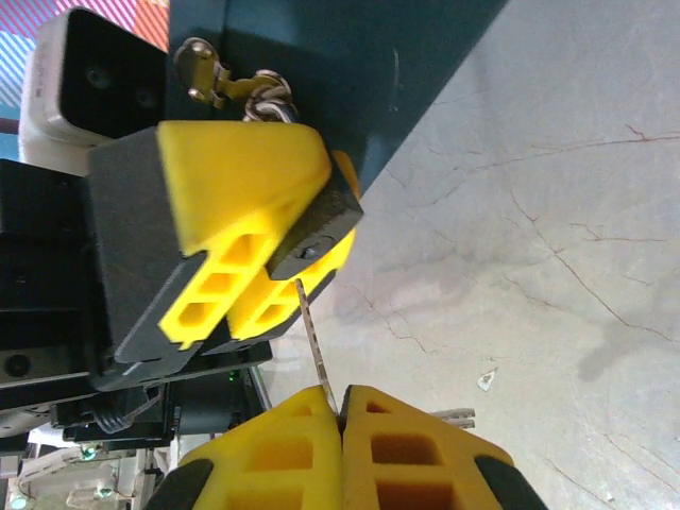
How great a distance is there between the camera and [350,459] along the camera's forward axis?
0.208ft

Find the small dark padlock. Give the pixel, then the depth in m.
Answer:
(324, 221), 0.100 m

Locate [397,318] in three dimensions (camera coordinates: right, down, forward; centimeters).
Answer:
(3.2, 3.1, 21.0)

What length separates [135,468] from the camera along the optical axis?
3.995 feet

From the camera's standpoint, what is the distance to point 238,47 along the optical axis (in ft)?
0.379

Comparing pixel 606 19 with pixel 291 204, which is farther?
pixel 606 19

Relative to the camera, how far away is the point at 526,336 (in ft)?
0.465

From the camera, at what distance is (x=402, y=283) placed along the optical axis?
8.30 inches

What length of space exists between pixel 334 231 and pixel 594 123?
91mm

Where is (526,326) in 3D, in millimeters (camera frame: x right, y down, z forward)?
(65, 24, 142)

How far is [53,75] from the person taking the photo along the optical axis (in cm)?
13.6

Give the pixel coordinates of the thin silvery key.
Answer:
[316,345]

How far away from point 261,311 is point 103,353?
0.045 m

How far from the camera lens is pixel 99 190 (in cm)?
10.9

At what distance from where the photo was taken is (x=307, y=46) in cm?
10.5

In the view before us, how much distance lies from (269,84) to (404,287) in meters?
0.124

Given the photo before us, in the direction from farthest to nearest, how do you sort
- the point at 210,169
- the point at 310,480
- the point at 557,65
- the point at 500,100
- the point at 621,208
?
the point at 500,100
the point at 557,65
the point at 621,208
the point at 210,169
the point at 310,480

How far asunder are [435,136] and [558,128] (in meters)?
0.068

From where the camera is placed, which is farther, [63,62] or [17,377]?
[63,62]
